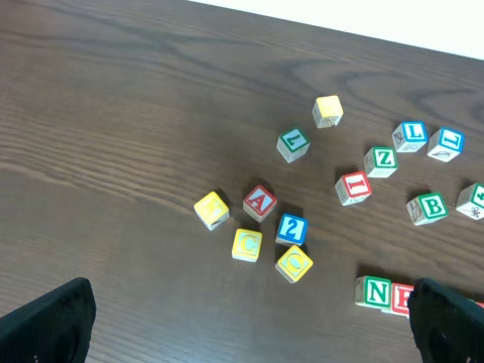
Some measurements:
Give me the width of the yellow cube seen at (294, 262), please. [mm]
32
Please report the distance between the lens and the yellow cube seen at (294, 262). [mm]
362
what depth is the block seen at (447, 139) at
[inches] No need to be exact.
17
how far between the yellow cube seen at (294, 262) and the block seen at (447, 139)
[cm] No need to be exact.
26
